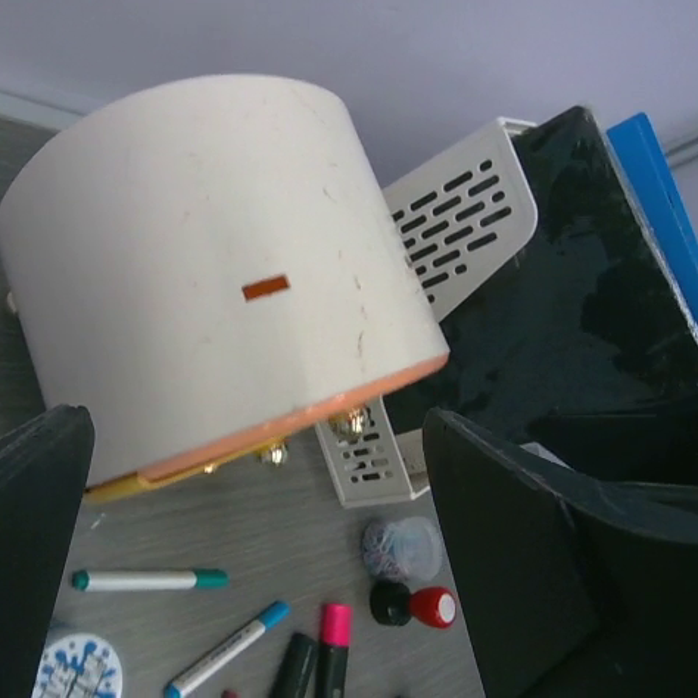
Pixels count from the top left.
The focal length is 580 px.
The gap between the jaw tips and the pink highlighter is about 43 cm.
